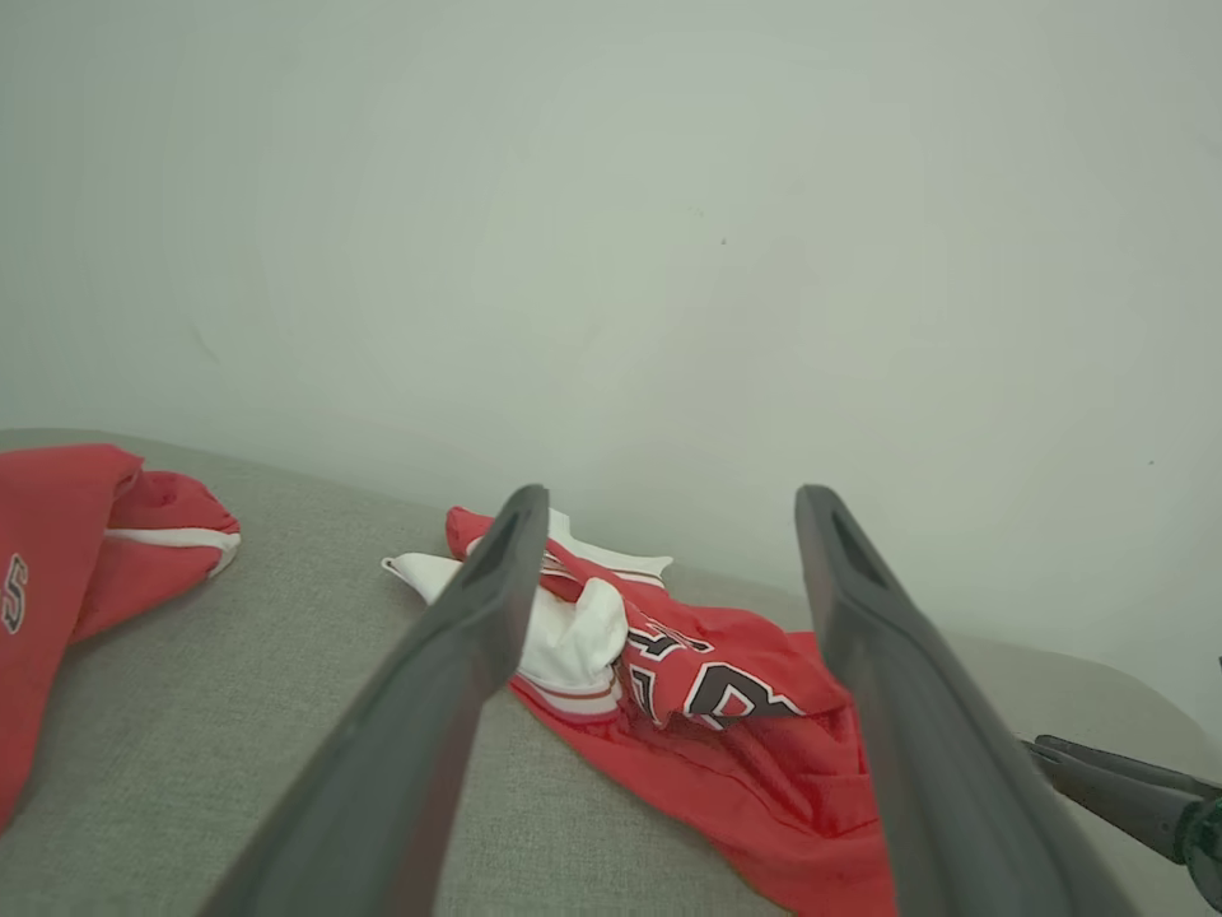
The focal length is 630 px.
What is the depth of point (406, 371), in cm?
54.6
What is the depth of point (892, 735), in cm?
6.4
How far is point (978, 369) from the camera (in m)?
0.607
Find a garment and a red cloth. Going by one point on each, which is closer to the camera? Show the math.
Garment: at (18, 545), depth ≈ 20.8 cm
Red cloth: at (731, 743), depth ≈ 30.4 cm
Compare the depths: 20.8 < 30.4
Closer to the camera: garment
